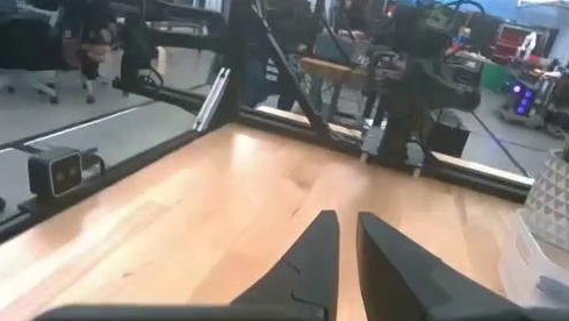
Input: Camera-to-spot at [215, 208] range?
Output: 48.2 cm
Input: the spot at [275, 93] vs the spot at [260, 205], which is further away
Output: The spot at [275, 93]
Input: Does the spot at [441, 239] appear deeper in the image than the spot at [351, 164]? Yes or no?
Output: No
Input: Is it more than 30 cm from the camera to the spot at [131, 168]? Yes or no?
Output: Yes
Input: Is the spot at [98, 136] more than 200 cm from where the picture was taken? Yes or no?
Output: Yes
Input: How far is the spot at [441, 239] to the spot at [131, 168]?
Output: 44.8 cm
